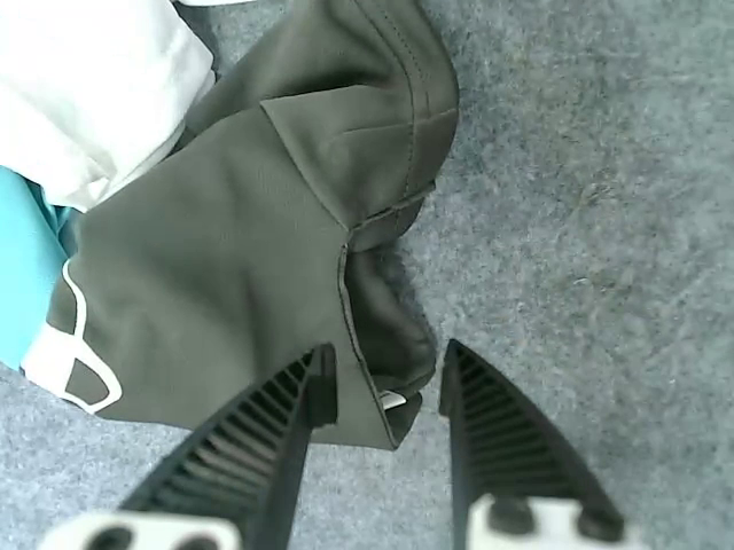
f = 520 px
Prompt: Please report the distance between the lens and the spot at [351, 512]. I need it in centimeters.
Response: 25.6

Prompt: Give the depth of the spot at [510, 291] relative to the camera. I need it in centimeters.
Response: 23.2

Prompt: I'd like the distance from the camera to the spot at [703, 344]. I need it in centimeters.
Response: 23.3

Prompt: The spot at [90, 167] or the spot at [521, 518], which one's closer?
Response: spot at [521, 518]

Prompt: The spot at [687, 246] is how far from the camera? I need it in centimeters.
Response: 22.4

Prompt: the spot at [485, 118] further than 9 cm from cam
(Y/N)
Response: Y

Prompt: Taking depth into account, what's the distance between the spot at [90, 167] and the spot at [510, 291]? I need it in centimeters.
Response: 17.8

